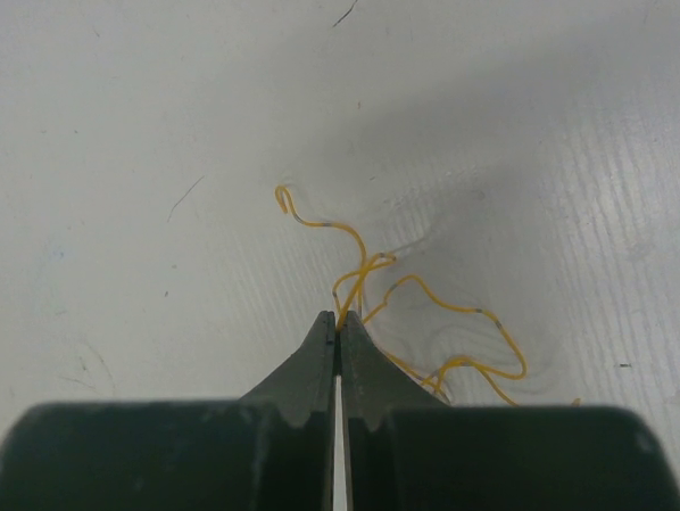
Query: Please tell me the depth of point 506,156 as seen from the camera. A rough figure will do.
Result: Roughly 17 cm.
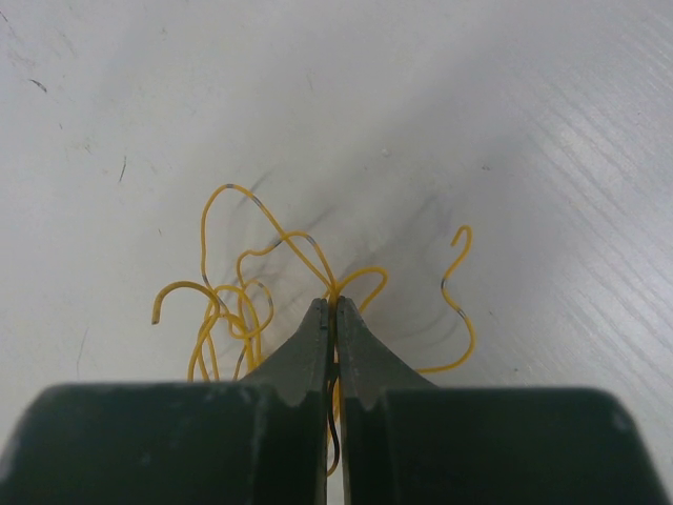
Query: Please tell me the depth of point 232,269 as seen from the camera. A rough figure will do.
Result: Roughly 19 cm.
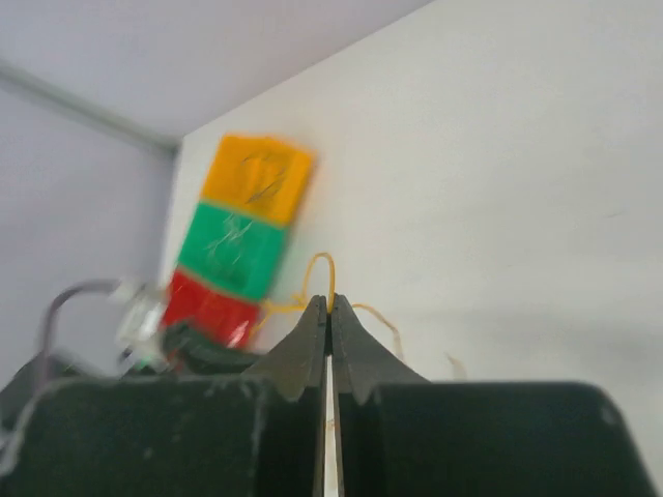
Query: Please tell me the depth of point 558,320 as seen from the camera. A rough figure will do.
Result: Roughly 38 cm.
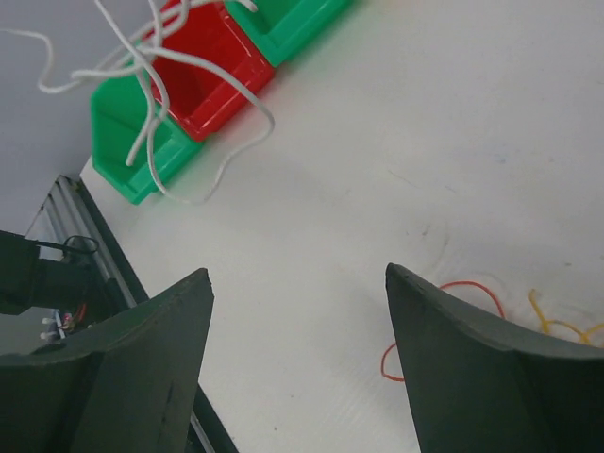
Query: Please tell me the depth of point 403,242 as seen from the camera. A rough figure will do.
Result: Roughly 27 cm.
